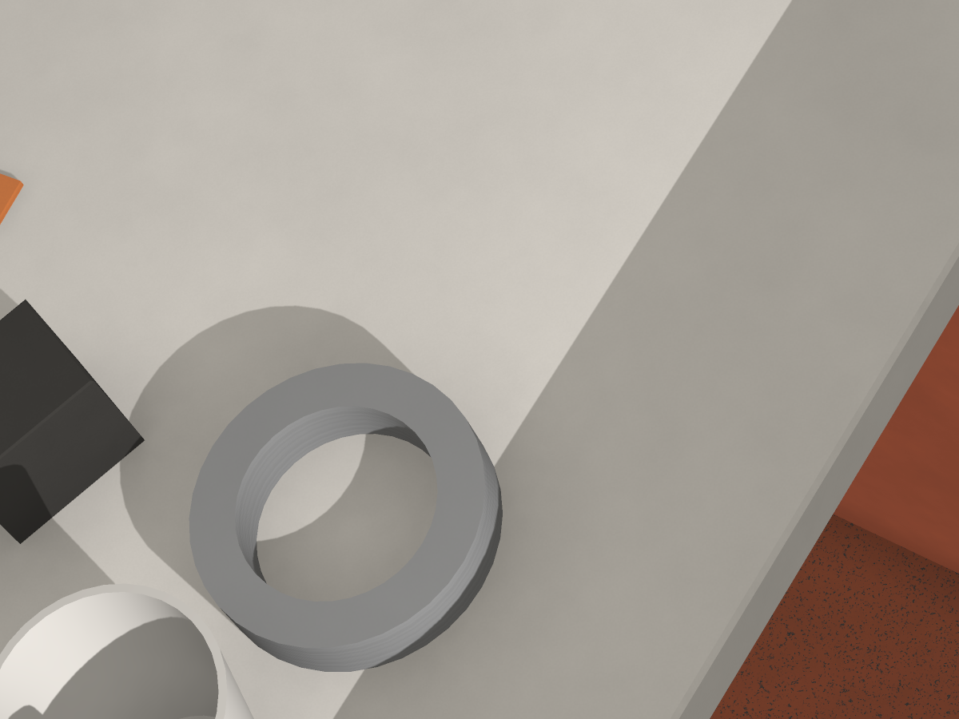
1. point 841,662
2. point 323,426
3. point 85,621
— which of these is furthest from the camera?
point 841,662

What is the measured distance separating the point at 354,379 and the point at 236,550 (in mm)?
76

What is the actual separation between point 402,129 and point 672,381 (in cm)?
16.1

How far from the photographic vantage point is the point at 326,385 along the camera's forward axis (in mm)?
1125

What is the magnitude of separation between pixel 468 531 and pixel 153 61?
27.2 centimetres

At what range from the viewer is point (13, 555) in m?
1.157

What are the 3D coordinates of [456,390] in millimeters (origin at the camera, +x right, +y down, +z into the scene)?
(-8, 11, 1137)

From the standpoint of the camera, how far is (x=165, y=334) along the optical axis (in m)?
1.182

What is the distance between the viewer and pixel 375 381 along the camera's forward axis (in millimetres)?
1120

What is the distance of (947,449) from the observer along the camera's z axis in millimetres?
1776

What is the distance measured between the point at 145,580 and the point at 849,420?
0.265 meters

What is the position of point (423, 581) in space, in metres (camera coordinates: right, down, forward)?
(-0.020, 0.078, 1.079)

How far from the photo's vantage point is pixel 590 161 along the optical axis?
116.5cm

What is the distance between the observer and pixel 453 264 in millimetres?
1161

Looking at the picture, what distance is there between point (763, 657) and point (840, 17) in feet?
2.893

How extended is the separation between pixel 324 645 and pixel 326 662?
0.015 meters

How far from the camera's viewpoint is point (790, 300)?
1116 millimetres

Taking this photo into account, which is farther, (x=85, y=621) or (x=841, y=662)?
(x=841, y=662)

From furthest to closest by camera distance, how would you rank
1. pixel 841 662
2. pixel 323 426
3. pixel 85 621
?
pixel 841 662 → pixel 323 426 → pixel 85 621

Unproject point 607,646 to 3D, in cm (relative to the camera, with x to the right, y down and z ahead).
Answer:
(4.5, 10.0, 107.6)

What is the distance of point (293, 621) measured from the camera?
42.74 inches

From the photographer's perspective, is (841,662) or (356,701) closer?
(356,701)

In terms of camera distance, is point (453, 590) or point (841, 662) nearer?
point (453, 590)
